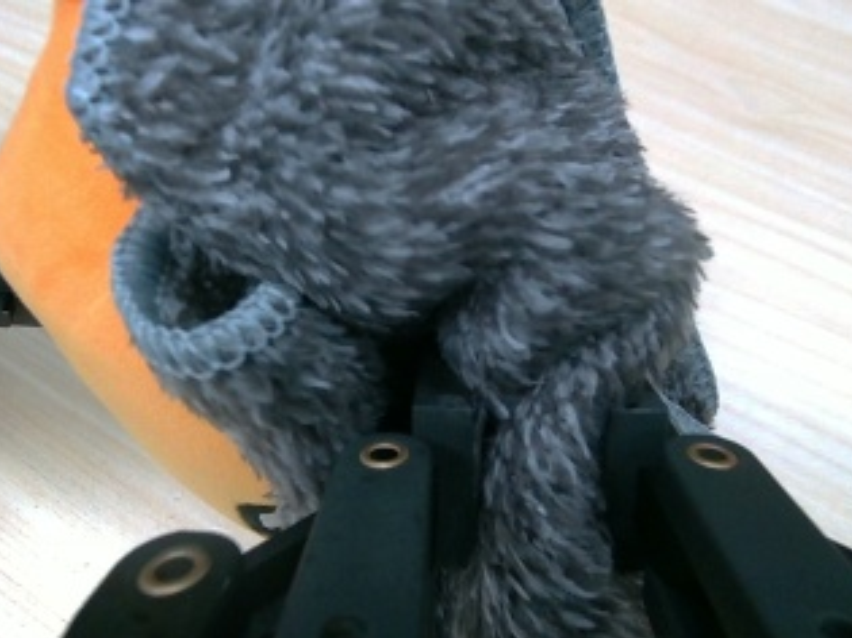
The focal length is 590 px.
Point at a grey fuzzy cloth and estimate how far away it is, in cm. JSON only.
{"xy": [371, 152], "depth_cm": 7.1}
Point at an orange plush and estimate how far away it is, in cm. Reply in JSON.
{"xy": [44, 239], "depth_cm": 9.5}
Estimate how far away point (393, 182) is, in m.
0.071
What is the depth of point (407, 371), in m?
0.087
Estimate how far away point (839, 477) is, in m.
0.175
